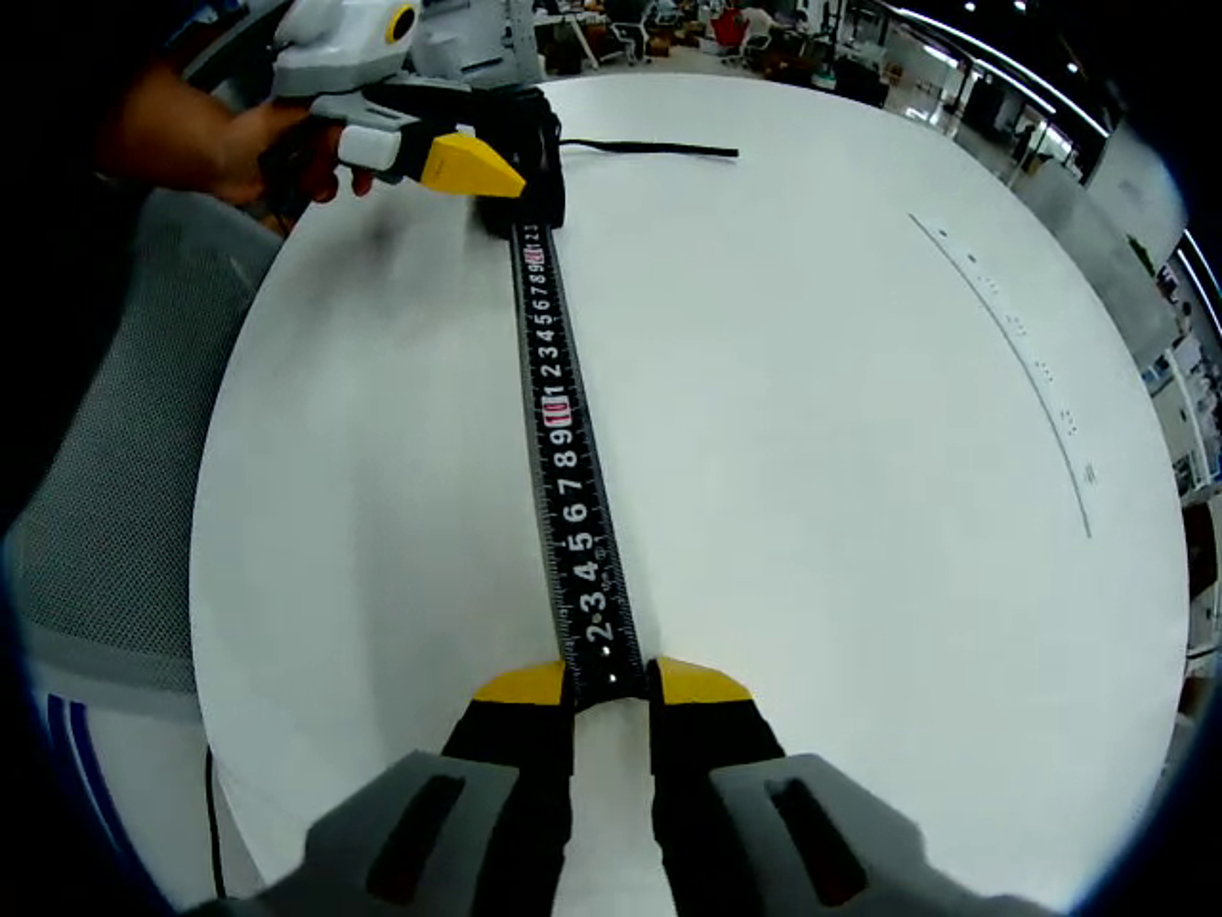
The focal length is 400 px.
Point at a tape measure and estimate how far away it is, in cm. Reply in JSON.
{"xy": [592, 612], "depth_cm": 11.1}
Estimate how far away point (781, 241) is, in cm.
20.1
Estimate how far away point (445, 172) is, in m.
0.137
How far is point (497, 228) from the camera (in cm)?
20.9
